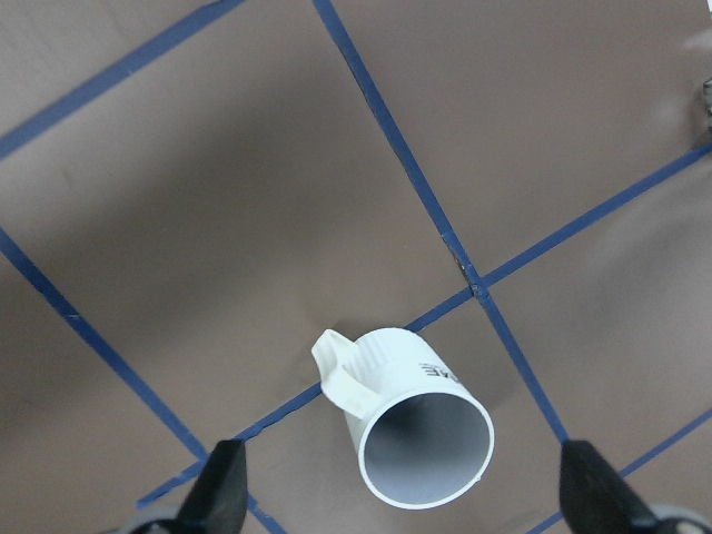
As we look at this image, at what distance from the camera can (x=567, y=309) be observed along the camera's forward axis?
0.430 meters

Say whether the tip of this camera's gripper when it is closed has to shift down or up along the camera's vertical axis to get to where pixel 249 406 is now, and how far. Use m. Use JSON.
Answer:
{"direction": "down", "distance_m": 0.049}

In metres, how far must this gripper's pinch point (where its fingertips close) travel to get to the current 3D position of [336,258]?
0.230

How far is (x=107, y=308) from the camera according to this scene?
1.168 feet

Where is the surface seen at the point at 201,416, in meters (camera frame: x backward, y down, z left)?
(-0.392, 0.112, 0.119)

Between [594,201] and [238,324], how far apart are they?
0.291 metres

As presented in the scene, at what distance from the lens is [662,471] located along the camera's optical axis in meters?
0.505

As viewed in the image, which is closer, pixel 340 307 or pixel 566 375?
pixel 340 307

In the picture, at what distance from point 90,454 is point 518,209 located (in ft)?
1.218

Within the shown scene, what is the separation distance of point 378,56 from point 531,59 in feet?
0.363

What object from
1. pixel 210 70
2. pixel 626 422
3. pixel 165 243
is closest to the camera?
pixel 210 70

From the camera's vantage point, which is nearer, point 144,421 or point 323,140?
point 323,140

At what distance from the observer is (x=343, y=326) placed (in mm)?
395

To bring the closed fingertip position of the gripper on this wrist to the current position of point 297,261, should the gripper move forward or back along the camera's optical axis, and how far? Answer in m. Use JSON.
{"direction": "forward", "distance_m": 0.213}

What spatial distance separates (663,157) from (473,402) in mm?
260

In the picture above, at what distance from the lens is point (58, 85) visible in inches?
12.32

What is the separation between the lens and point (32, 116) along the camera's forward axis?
31.5 centimetres

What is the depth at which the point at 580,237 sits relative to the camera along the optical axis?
41.4 centimetres

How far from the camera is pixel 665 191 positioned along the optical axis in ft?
1.369

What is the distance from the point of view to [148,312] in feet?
1.189

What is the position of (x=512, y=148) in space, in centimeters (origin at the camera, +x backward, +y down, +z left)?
(-38.1, -8.9, -11.3)

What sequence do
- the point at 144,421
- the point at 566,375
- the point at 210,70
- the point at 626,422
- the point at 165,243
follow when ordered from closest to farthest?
the point at 210,70, the point at 165,243, the point at 144,421, the point at 566,375, the point at 626,422

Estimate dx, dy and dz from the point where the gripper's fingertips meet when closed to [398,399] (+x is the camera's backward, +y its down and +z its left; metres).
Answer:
(-0.145, 0.020, -0.011)

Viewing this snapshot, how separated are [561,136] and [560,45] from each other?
0.209ft

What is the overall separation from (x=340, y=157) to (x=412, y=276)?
105mm

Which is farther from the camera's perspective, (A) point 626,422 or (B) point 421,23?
(A) point 626,422

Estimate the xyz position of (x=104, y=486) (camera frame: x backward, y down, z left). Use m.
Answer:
(-0.393, 0.166, 0.195)
